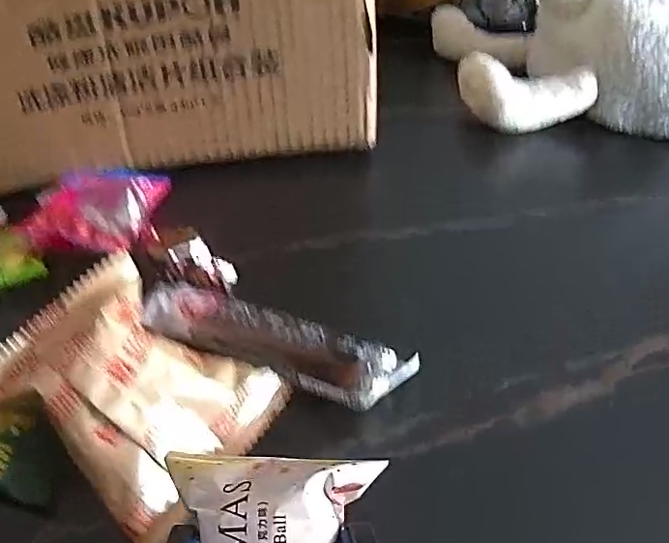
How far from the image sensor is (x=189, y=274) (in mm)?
227

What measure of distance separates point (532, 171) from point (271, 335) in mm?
192

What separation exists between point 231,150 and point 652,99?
0.264 meters

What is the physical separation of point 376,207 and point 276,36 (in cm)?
9.6

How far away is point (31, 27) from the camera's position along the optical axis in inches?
9.77

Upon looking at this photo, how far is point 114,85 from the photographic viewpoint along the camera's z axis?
0.906 feet

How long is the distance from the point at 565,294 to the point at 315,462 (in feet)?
0.518

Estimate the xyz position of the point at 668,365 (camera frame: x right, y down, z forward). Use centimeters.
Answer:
(13.1, 3.1, 20.5)

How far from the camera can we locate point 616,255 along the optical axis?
0.841ft

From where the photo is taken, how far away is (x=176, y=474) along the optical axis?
0.117 m

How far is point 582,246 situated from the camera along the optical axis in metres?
0.261

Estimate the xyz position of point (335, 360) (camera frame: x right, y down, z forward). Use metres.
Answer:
(0.001, 0.028, 0.184)

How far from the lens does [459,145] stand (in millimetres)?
333

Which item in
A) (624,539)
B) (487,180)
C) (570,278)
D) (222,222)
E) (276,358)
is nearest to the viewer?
(624,539)

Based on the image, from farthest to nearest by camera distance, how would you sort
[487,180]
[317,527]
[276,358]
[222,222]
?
1. [487,180]
2. [222,222]
3. [276,358]
4. [317,527]

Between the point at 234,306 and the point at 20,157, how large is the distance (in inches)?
6.94

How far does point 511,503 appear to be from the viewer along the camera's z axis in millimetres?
163

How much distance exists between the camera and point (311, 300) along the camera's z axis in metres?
0.232

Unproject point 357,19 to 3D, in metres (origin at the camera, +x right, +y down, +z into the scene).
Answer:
(0.013, -0.123, 0.272)

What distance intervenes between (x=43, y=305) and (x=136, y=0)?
5.86 inches

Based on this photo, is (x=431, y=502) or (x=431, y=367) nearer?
(x=431, y=502)

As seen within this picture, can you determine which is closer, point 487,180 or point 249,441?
point 249,441
